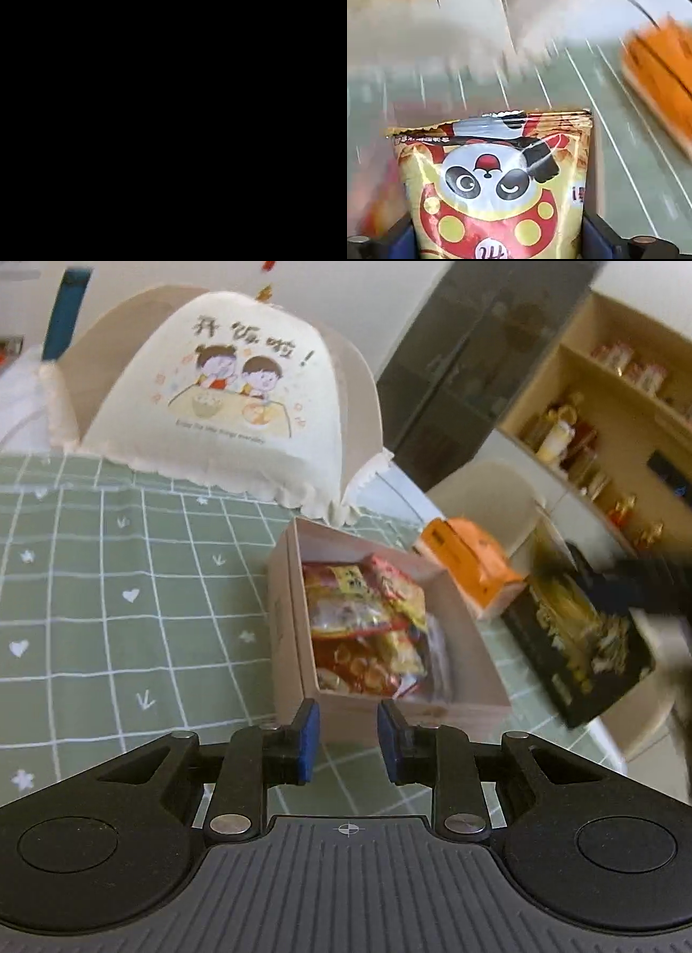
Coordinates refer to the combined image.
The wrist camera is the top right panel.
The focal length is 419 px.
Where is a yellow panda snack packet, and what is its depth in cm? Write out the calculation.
Location: (496, 202)
Opposite edges: (413, 225), (581, 223)
Span in pixels = sqrt((581 - 413)^2 + (225 - 223)^2) = 168 px
Real span: about 4.7 cm
Distance = focal length * real span / span in pixels = 419 * 4.7 / 168 = 11.7 cm
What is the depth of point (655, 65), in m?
0.417
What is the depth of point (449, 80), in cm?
52.4
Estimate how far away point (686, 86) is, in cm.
38.1
